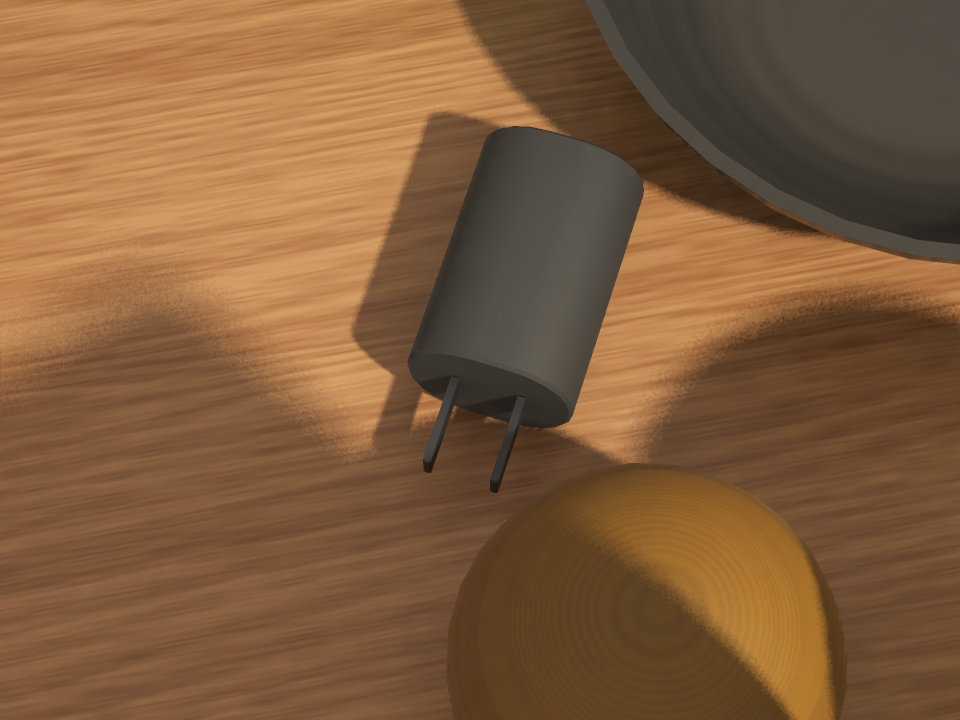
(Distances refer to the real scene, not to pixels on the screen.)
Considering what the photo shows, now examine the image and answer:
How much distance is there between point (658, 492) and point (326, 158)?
4.79 inches

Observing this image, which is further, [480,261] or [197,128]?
[197,128]

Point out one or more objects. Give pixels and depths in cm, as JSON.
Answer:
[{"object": "ball", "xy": [645, 608], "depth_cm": 36.8}]

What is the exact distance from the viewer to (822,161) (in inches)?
18.16

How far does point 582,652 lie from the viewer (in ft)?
1.207

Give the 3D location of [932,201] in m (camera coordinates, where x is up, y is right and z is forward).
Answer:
(0.030, 0.087, 0.457)

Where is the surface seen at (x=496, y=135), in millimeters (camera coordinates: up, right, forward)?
(42, 3, 446)

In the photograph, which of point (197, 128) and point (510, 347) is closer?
point (510, 347)

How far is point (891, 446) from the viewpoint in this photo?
1.471 ft

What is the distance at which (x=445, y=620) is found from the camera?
0.436 m

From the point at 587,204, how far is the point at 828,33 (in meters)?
0.074

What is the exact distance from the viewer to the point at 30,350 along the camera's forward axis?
45.5cm

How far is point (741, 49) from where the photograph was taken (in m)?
0.474

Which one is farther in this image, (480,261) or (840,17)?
(840,17)

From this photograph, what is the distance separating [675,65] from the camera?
0.456 metres

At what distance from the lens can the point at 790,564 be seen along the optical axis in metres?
0.381

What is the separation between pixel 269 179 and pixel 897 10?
0.130m

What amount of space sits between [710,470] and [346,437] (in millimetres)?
69
